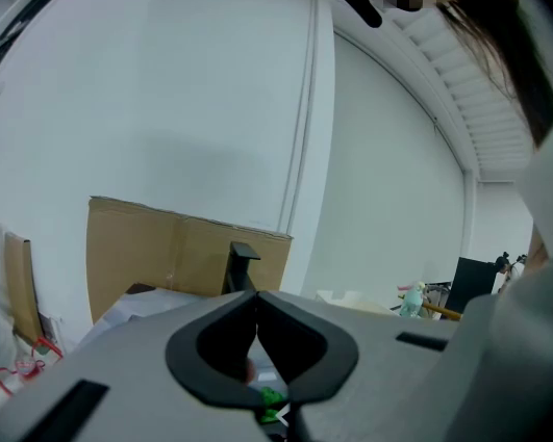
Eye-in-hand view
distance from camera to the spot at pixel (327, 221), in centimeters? 79.5 centimetres
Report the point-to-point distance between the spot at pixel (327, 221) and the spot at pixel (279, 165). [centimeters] 43.9 centimetres
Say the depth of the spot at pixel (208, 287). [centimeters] 39.5 centimetres
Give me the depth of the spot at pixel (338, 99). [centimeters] 78.0 centimetres
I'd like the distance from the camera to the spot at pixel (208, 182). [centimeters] 40.8 centimetres
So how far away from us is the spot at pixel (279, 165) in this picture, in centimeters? 48.0 centimetres
